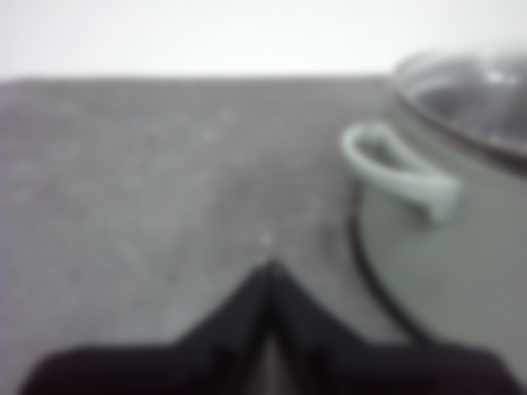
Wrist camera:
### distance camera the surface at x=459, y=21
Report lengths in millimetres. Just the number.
698

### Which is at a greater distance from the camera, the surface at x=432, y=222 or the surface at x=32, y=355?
surface at x=32, y=355

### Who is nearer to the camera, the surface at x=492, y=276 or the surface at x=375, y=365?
surface at x=375, y=365

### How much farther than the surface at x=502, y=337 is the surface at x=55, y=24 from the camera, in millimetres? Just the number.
493

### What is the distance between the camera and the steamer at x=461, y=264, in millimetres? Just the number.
182

